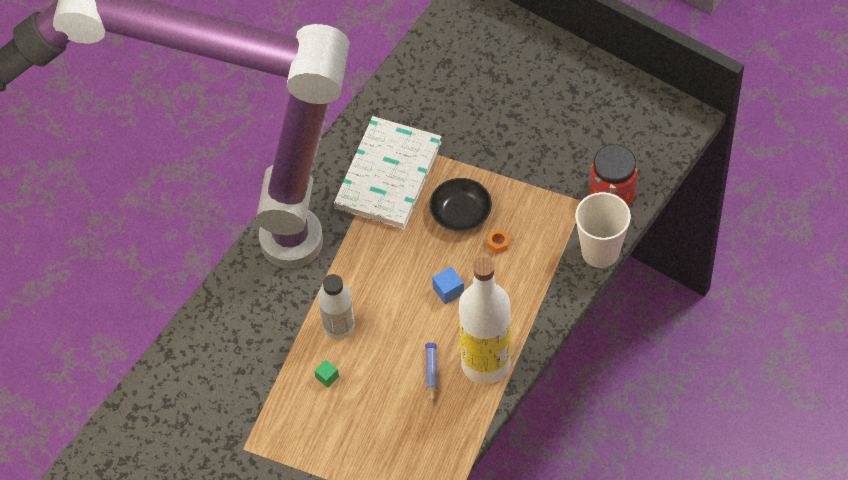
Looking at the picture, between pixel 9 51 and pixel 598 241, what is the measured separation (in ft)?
3.065

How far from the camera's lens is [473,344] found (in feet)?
11.132

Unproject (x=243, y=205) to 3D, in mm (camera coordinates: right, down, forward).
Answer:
(-348, -67, 4393)

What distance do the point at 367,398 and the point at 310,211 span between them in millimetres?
333

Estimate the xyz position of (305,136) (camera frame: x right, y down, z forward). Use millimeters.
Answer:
(-172, -150, 3302)

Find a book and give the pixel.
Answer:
[388, 172]

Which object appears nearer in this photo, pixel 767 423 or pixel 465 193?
pixel 465 193

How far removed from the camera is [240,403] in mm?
3497

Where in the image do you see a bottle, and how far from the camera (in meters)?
(336, 308), 3.462 meters

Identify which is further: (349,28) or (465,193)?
(349,28)

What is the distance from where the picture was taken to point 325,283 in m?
3.440

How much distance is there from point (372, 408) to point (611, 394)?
800mm

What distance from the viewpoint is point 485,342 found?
3.378m

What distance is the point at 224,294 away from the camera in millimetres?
3594

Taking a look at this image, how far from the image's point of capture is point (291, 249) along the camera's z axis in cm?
359.1

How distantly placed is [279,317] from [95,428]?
1.096ft

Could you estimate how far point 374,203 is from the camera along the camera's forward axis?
3.646 metres

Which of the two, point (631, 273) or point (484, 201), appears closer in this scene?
point (484, 201)

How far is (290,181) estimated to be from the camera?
3.416m
